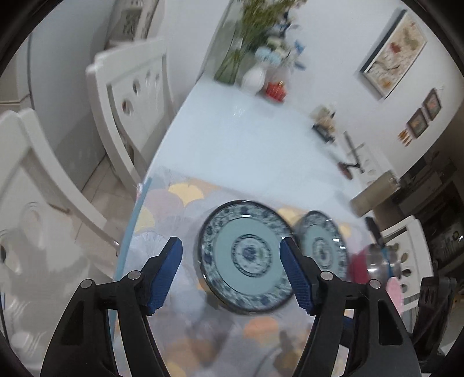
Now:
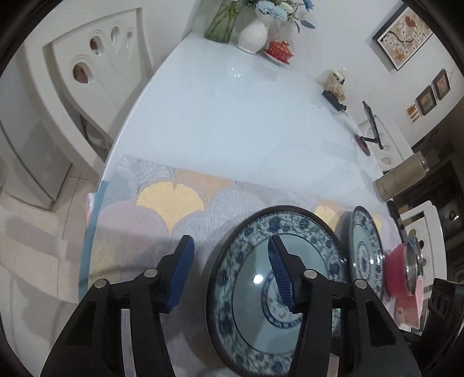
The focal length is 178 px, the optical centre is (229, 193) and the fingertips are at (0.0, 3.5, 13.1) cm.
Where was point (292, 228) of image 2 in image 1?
[256, 215]
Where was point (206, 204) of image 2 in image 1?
[205, 196]
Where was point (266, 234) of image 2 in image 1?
[238, 216]
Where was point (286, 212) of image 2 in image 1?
[252, 205]
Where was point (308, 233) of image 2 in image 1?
[268, 221]
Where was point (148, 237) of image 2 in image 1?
[173, 208]
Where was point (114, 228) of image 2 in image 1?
[154, 201]
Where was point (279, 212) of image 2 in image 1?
[247, 204]
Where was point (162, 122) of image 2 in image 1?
[183, 149]
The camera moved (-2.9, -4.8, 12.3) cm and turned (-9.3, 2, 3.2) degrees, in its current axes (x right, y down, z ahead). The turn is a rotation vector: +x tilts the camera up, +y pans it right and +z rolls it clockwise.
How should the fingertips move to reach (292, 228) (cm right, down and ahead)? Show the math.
In image 1: (256, 215)
Lens distortion: small
Corrected for the turn = (256, 215) rotated by (9.3, -2, -3.2) degrees = (250, 185)
Parallax in y = 185 − 228 = -43 px
Pixels from centre = 185 − 193 = -8 px
Depth = (focal length × move down − pixels from centre × move ahead) ÷ parallax = (178 × (-4.8) − (-8) × 12.3) ÷ (-43) = (-854.4 − (-98.4)) ÷ (-43) = -756 ÷ (-43) = 17.6 cm
Right of the camera ≈ 6.6 cm
Down from the camera ≈ 3.7 cm
From the fingertips = (right, down, depth) − fingertips = (6.6, 3.7, 17.6) − (0.0, 3.5, 13.1) = (6.6, 0.2, 4.5) cm
Would closing now pinch that exact spot? no
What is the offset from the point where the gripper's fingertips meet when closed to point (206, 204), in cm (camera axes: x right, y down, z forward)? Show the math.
In image 1: (205, 196)
Lens distortion: small
Corrected for the turn = (205, 196) rotated by (9.3, -2, -3.2) degrees = (198, 168)
Parallax in y = 168 − 204 = -36 px
Pixels from centre = 168 − 193 = -25 px
Depth = (focal length × move down − pixels from centre × move ahead) ÷ parallax = (178 × (-4.8) − (-25) × 12.3) ÷ (-36) = (-854.4 − (-307.5)) ÷ (-36) = -546.9 ÷ (-36) = 15.2 cm
Right of the camera = (x − centre x) × depth ÷ focal length = (206 − 229) × 15.2 ÷ 178 = -2.0 cm
Down from the camera = (y − centre y) × depth ÷ focal length = (204 − 193) × 15.2 ÷ 178 = 0.9 cm
From the fingertips = (right, down, depth) − fingertips = (-2.0, 0.9, 15.2) − (0.0, 3.5, 13.1) = (-2.0, -2.6, 2.1) cm
Would closing now pinch that exact spot? no
